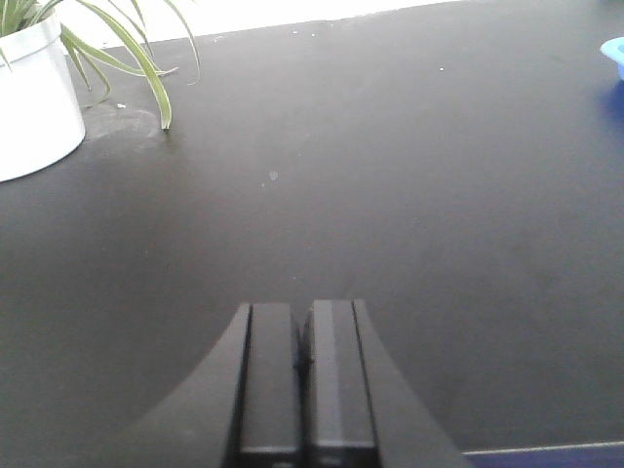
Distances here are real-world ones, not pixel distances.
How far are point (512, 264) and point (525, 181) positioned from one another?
0.318 ft

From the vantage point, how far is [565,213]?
33.6 cm

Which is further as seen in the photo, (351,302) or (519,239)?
(519,239)

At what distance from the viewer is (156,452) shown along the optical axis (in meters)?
0.067

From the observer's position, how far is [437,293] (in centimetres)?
29.1

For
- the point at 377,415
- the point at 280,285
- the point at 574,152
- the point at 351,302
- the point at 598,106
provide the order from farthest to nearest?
1. the point at 598,106
2. the point at 574,152
3. the point at 280,285
4. the point at 351,302
5. the point at 377,415

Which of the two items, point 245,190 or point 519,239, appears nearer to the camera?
point 519,239

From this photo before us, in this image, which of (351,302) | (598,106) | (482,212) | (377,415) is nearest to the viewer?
(377,415)

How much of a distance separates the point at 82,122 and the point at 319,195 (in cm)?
31.5

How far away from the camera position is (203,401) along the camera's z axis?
0.268ft

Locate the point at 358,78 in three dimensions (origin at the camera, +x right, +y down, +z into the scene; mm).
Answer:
(65, -168, 586)

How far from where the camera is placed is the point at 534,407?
8.98 inches

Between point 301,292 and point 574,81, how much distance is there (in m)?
0.388

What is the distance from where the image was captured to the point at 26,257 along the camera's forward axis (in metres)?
0.378

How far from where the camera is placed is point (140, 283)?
1.100 feet

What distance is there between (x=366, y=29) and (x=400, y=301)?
56.4cm

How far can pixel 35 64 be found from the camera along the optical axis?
462 mm

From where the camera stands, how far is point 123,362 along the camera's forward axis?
281 millimetres

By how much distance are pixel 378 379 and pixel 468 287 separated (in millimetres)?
220

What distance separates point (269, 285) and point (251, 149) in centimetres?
19.6

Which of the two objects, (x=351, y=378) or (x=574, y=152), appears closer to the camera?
(x=351, y=378)

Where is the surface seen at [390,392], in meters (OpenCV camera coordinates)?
(0.015, 0.031, 0.086)

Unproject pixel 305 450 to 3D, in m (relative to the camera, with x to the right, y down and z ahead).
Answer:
(0.000, 0.038, 0.077)
